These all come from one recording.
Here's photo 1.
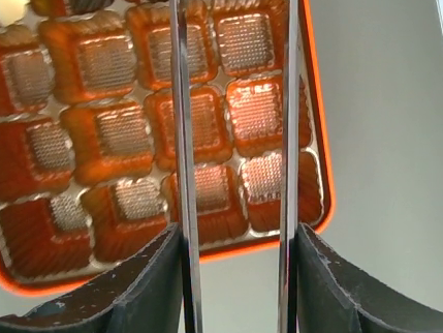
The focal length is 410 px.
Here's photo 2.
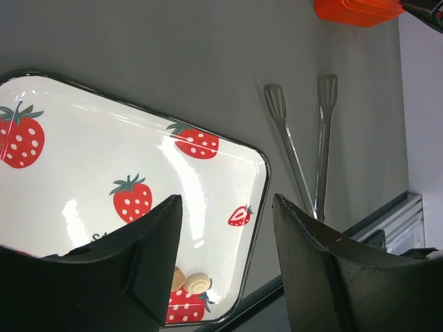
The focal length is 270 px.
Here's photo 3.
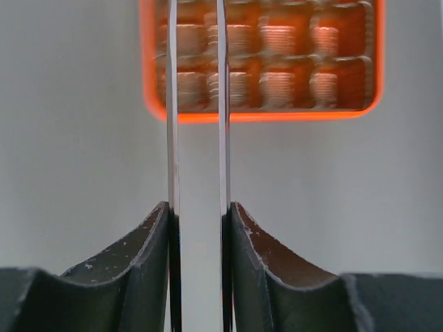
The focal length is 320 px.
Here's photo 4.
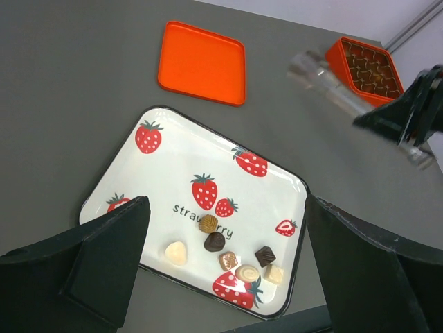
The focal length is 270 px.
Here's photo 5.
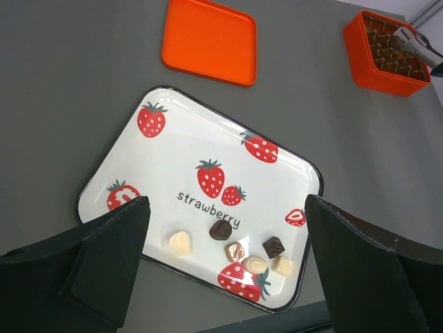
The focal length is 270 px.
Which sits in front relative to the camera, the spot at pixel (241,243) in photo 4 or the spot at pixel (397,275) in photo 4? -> That's the spot at pixel (397,275) in photo 4.
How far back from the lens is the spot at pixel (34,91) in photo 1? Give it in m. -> The spot at pixel (34,91) in photo 1 sits about 0.245 m away.
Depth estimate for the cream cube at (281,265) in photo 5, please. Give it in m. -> Approximately 0.420 m.
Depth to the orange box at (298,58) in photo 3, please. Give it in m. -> I'd estimate 0.286 m.
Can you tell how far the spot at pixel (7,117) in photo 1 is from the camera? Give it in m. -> It's roughly 0.234 m from the lens.
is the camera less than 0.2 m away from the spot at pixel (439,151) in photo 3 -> Nope
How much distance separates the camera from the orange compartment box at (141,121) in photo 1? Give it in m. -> Roughly 0.254 m.
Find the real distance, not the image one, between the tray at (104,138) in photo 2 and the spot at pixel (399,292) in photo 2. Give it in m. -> Estimated: 0.315 m.
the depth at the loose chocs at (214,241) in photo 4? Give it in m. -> 0.427 m or so.
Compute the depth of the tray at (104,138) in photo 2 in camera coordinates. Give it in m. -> 0.306 m from the camera.
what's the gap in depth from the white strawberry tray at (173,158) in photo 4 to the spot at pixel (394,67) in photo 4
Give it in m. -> By about 0.276 m.
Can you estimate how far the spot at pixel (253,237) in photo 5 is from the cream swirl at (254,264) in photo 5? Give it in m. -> About 0.042 m, straight-line.
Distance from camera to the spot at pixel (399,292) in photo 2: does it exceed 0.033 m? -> Yep
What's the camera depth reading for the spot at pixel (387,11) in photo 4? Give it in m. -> 0.785 m.
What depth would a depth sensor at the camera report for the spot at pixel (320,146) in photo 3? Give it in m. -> Its depth is about 0.312 m.
